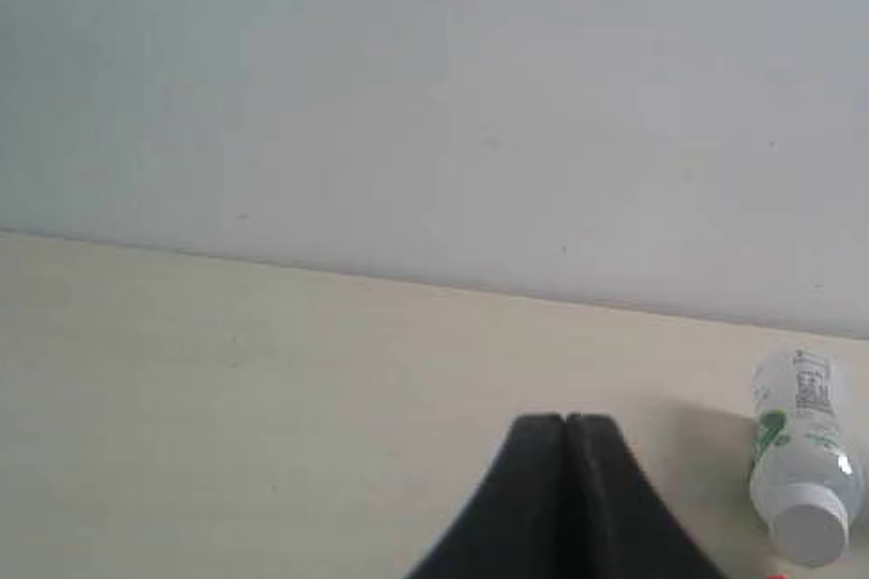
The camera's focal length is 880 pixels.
Input: gripper aperture needed for the bottles? In mm, please. Format: JSON
Output: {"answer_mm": 55}
